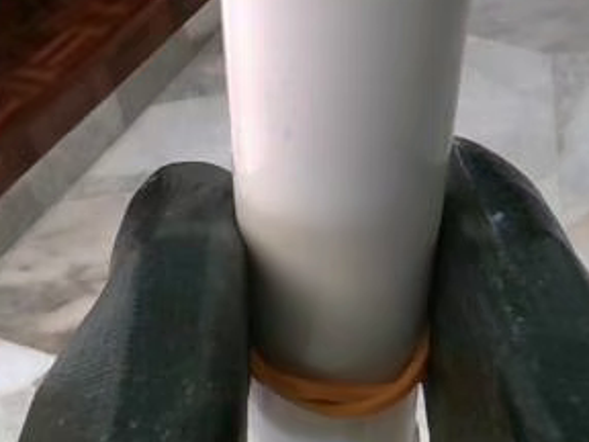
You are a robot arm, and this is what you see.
3D dist point (301, 219) to point (248, 234): 0.7cm
measured depth of the cream plastic broom handle at (346, 68): 6.5cm
distance from camera to point (389, 154): 7.0cm
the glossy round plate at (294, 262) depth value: no glossy round plate visible
